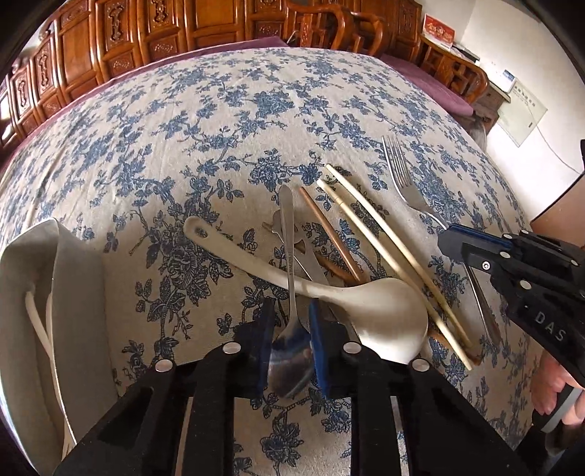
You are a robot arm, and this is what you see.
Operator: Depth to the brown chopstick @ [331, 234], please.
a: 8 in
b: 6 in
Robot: b
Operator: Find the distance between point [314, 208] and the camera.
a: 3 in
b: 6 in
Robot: b
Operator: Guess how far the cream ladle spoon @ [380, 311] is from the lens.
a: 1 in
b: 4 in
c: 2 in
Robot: b
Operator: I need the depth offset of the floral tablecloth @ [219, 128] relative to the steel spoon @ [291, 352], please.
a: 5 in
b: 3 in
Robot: b
